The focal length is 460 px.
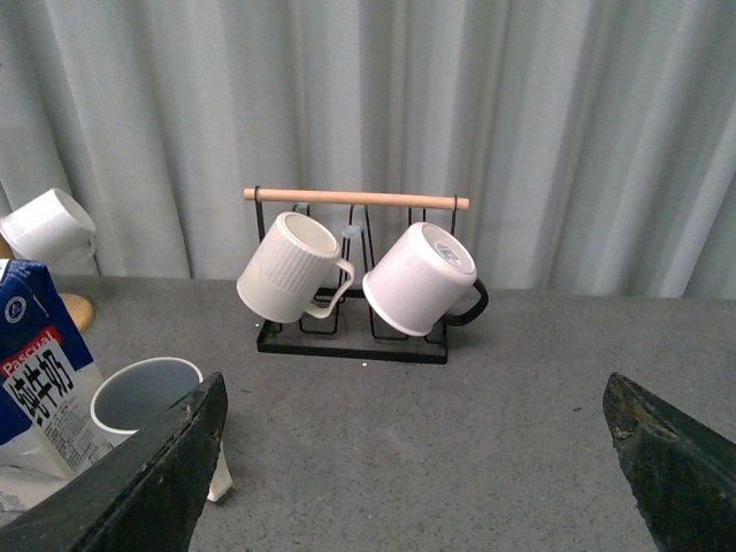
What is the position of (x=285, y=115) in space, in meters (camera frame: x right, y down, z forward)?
(-0.106, -0.214, 0.587)

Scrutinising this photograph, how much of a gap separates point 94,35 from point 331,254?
374 mm

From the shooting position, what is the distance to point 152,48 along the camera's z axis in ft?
1.813

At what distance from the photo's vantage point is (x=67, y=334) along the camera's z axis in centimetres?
32.4

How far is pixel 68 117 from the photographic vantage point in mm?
592

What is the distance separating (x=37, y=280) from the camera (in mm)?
295

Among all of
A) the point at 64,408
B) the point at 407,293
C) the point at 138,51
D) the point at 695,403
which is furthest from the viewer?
the point at 138,51

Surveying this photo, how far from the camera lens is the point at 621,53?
55.6 cm

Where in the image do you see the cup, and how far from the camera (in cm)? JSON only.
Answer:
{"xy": [143, 397], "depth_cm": 38.7}

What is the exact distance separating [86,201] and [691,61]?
2.637 ft

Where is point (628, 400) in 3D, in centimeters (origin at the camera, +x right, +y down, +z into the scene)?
(5.2, 2.4, 9.1)

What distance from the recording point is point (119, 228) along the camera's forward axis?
653 millimetres

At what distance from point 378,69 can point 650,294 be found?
524 mm

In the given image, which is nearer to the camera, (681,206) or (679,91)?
(679,91)

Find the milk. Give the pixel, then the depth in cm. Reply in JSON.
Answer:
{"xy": [40, 381], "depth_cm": 30.4}

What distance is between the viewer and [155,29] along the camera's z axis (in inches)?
21.31

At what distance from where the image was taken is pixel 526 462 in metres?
0.420

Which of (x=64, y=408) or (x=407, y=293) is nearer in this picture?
(x=64, y=408)

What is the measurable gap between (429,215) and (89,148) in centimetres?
44.0
